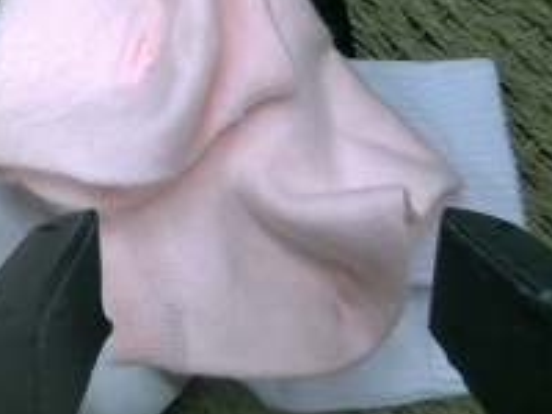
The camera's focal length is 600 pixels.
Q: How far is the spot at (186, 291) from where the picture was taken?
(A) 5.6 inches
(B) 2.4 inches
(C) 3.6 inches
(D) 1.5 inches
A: (A)
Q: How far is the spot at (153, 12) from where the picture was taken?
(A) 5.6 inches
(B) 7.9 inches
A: (A)
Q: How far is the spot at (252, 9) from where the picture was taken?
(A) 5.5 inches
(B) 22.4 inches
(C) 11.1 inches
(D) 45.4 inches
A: (A)
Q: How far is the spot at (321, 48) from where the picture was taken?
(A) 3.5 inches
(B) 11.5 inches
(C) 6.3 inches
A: (C)
